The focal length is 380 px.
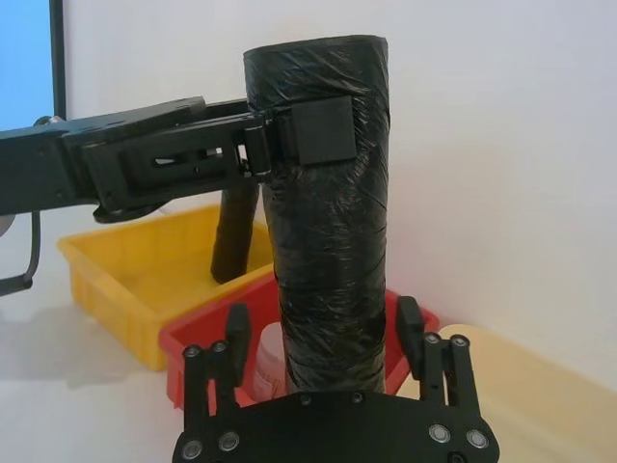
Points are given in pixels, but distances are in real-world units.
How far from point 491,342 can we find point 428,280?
9.1cm

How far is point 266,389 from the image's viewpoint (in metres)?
0.306

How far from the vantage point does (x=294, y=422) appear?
0.353 ft

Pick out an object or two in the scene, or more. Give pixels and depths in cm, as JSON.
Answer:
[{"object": "garbage bag", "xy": [322, 242], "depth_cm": 12.7}]

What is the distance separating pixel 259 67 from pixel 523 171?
324 mm

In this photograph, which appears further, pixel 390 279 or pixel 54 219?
pixel 54 219

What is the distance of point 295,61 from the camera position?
0.108 metres

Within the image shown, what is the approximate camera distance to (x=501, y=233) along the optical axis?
380mm

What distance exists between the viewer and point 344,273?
0.430 feet

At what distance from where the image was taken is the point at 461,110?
372mm

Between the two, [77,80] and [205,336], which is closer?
[205,336]

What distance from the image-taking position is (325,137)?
4.48 inches

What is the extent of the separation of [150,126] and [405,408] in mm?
109

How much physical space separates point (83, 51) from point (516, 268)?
819 millimetres

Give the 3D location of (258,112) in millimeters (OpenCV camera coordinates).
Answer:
(-15, -36, 114)

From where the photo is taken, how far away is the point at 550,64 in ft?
1.032

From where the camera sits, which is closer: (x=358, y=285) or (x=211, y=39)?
(x=358, y=285)

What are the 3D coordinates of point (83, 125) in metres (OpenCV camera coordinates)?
(-0.066, -0.031, 0.109)
